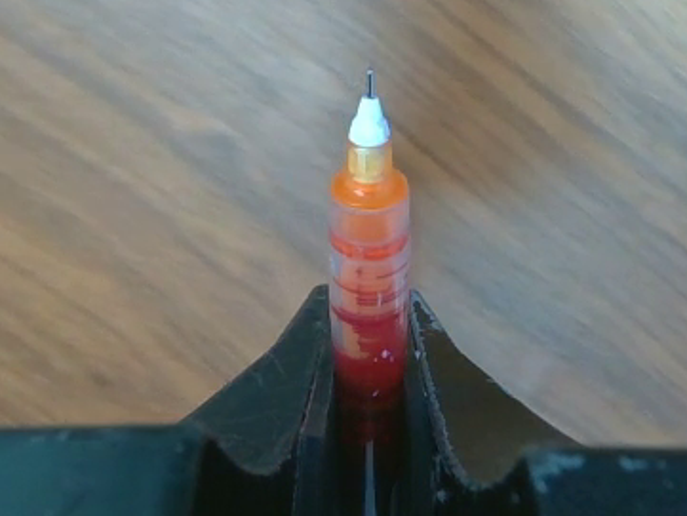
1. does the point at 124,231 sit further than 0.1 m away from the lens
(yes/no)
Yes.
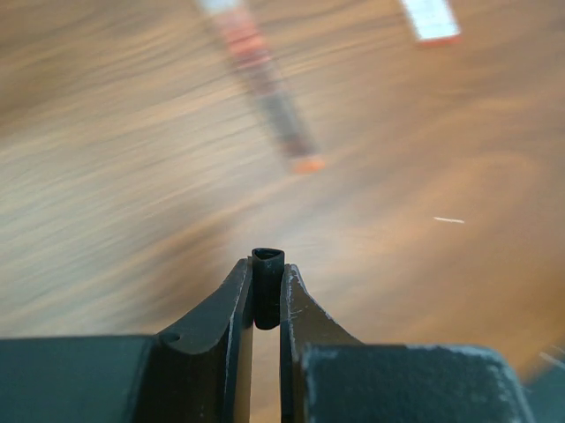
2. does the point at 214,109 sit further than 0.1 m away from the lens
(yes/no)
Yes.
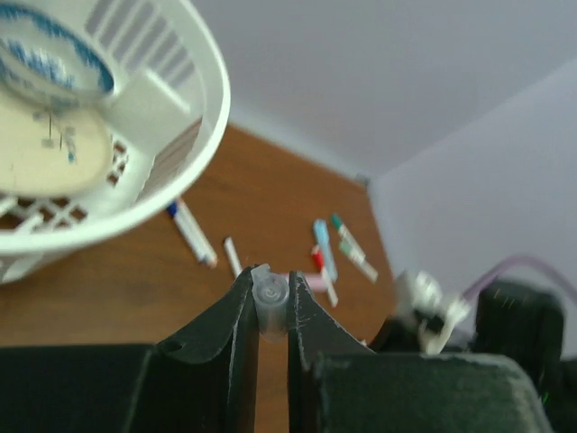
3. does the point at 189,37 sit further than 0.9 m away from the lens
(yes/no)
No.
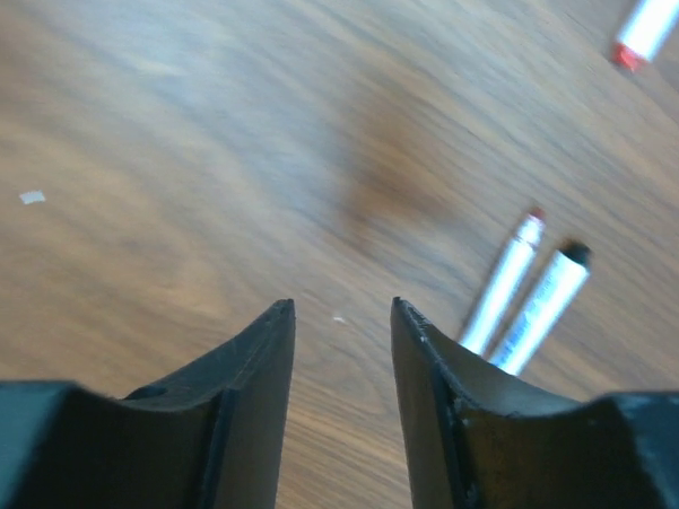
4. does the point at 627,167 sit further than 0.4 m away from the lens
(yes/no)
No.
